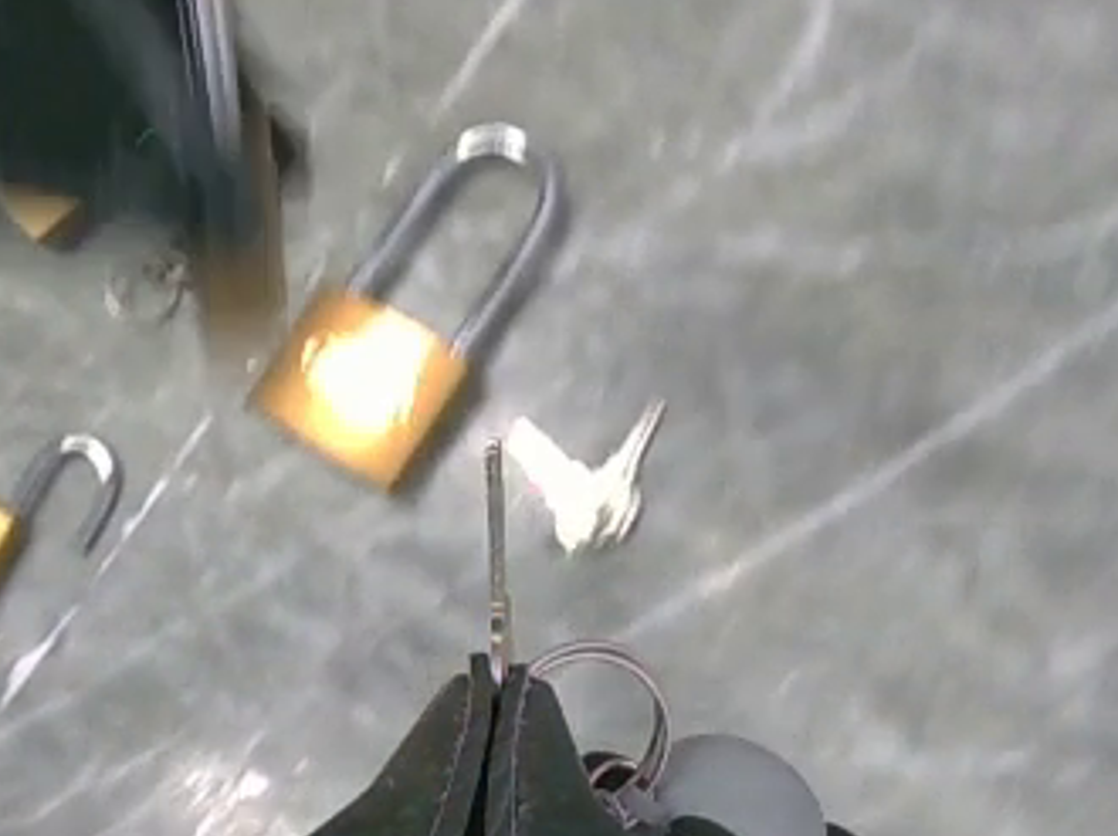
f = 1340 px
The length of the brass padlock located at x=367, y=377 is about 117 millimetres.
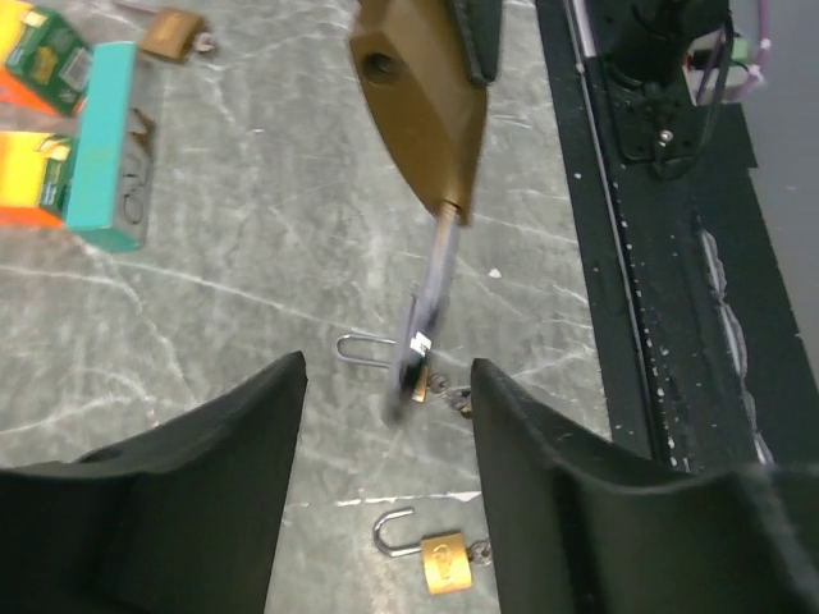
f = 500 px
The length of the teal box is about 192 millimetres.
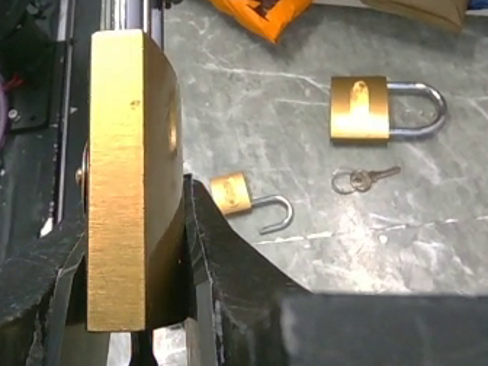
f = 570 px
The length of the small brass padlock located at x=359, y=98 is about 101 millimetres.
